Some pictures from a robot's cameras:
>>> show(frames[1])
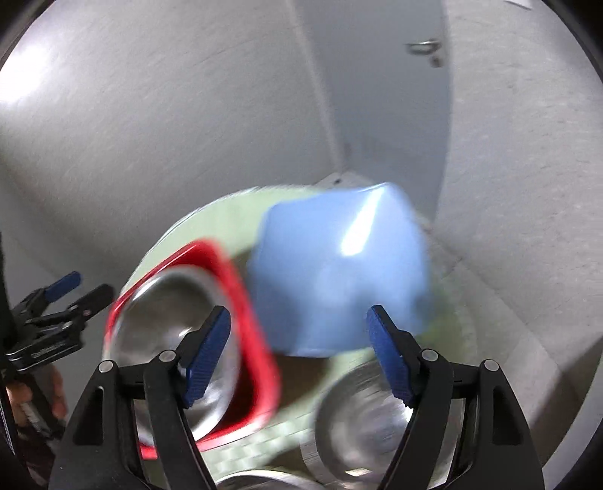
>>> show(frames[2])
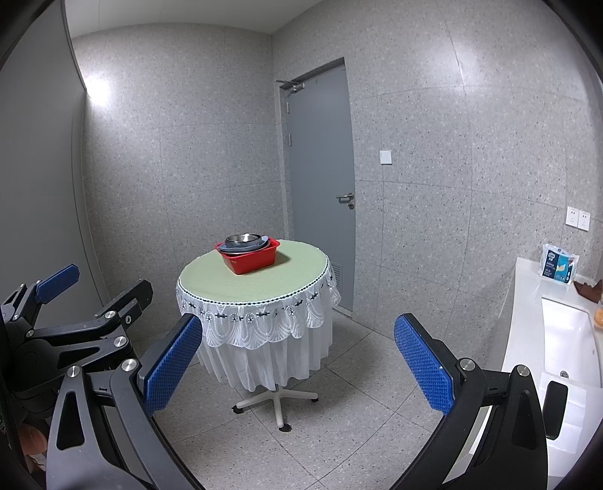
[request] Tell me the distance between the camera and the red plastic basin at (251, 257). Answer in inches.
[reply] About 31.4 inches.
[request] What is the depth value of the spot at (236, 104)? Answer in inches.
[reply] About 69.0 inches.
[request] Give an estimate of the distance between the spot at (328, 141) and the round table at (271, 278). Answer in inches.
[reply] About 54.3 inches.
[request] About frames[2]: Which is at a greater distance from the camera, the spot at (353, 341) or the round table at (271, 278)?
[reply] The spot at (353, 341).
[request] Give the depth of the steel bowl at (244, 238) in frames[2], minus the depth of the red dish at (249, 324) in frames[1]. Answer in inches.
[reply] 27.0 inches.
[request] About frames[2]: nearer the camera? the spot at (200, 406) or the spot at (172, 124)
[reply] The spot at (200, 406).
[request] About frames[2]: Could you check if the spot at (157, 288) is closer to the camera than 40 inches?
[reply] No.
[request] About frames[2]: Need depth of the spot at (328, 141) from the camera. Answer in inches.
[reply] About 67.3 inches.
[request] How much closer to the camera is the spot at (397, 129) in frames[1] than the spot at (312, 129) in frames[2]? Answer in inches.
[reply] 31.0 inches.
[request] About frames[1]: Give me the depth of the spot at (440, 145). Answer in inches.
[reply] About 32.4 inches.
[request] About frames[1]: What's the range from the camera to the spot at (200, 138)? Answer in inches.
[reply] About 44.0 inches.
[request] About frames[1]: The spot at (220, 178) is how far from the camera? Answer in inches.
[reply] About 53.2 inches.
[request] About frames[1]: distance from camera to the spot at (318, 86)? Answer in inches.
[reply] About 48.3 inches.
